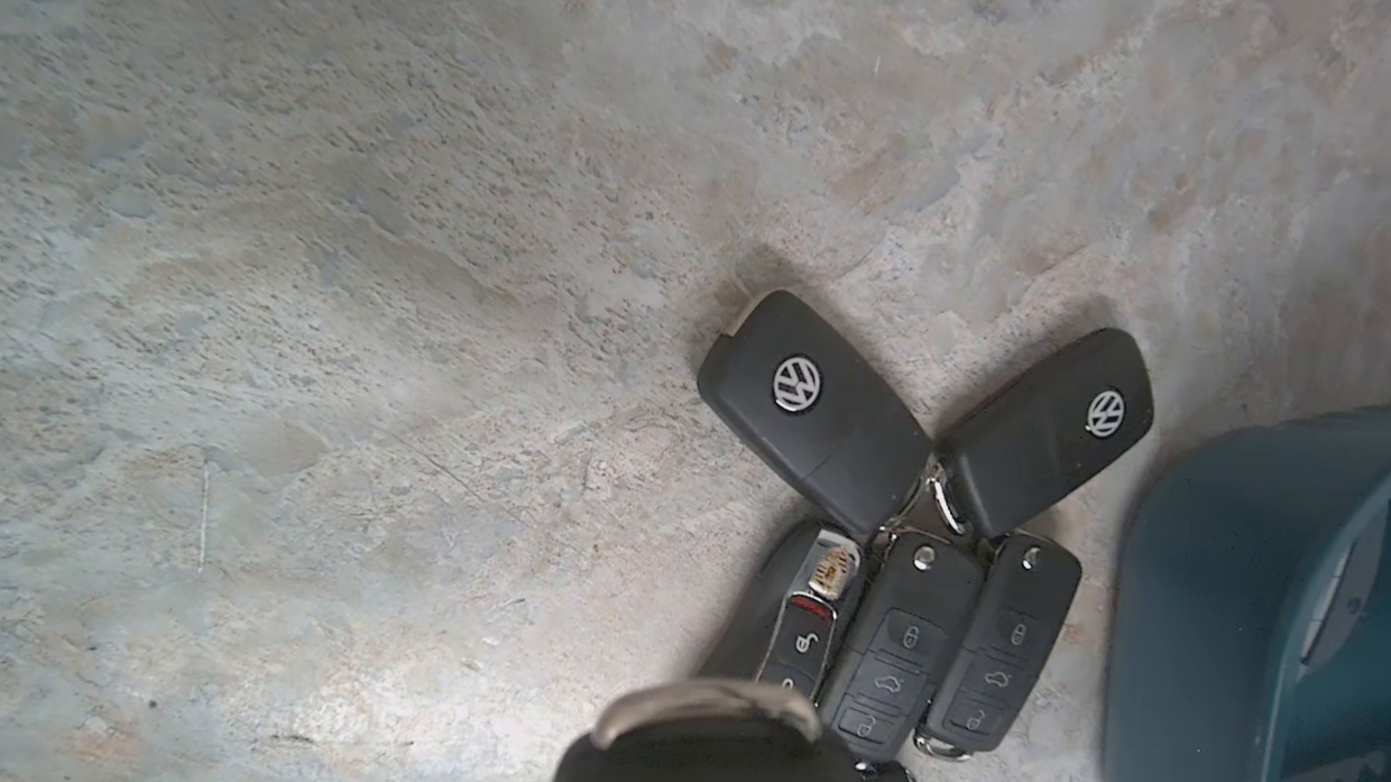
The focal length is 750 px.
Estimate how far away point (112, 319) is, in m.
0.151
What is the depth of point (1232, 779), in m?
0.198
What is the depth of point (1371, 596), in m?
0.273
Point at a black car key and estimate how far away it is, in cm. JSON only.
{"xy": [805, 403], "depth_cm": 17.9}
